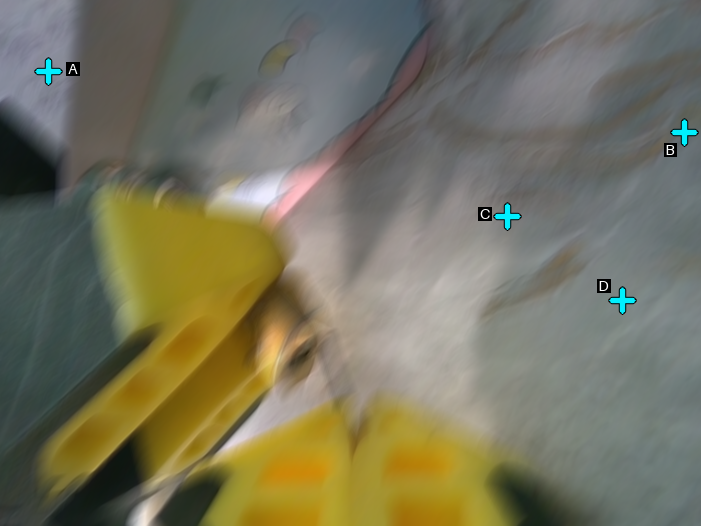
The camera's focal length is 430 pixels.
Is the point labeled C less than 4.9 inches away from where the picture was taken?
Yes.
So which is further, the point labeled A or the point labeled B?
The point labeled A.
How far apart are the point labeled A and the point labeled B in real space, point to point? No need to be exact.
31 inches.
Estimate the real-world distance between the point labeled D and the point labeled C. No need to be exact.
1 inch.
